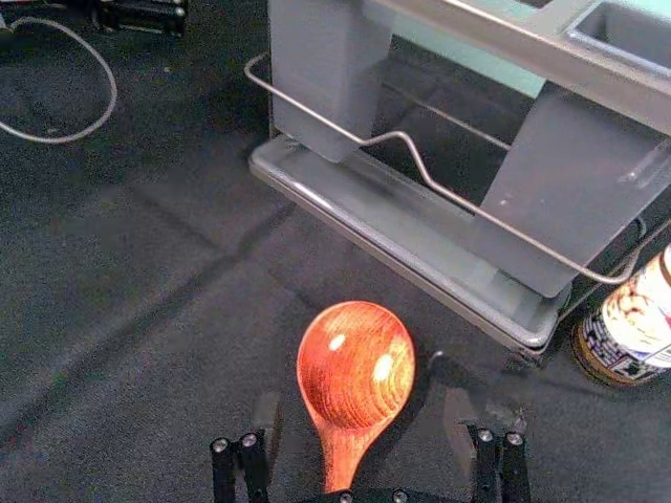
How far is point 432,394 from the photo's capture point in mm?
234

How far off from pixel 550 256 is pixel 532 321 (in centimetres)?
5.8

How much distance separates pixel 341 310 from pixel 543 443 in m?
0.134

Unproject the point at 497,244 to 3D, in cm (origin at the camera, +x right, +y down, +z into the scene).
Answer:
(8.9, -0.4, 22.4)

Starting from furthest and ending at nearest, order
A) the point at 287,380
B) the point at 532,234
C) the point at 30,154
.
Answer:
the point at 30,154 → the point at 287,380 → the point at 532,234

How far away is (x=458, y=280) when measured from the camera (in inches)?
10.63

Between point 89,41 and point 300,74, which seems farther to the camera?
point 89,41

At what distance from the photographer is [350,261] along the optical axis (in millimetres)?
280

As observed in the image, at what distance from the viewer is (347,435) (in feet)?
0.645

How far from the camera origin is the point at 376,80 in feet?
0.813

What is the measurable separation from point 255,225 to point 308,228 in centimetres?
3.7

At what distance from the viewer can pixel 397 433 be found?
221 millimetres

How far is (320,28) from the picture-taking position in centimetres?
21.2

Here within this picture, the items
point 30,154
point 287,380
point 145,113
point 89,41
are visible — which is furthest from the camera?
point 89,41

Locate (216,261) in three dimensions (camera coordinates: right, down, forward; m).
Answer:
(-0.078, 0.006, 0.270)

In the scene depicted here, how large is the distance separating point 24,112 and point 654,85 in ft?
1.349

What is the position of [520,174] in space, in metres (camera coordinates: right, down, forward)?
(0.086, -0.036, 0.191)

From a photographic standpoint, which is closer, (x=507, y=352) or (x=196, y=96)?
(x=507, y=352)

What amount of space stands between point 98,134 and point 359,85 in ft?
0.721

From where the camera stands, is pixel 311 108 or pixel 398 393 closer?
pixel 398 393

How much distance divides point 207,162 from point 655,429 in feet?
1.121

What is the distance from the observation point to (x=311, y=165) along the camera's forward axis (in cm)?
31.7

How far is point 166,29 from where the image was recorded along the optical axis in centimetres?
26.7
